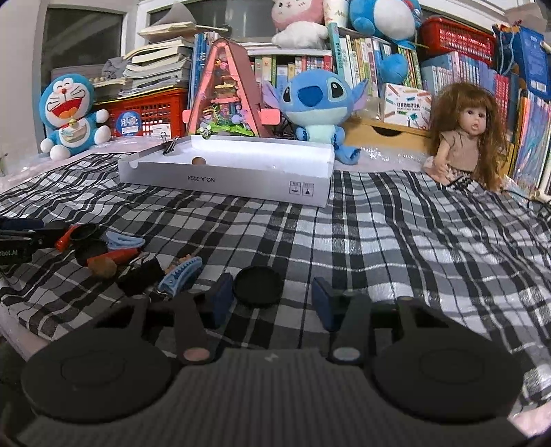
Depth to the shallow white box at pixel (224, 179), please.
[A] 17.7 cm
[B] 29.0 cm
B
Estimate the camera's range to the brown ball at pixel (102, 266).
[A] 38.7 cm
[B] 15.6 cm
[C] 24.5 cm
B
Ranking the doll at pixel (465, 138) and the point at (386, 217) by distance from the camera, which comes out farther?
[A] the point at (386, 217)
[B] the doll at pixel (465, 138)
B
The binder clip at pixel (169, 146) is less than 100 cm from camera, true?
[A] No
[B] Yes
B
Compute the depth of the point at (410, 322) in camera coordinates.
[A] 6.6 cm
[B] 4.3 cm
A
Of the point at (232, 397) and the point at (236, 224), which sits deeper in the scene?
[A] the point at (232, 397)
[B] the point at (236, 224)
B
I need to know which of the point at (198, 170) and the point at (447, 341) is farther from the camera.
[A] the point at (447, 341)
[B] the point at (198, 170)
B
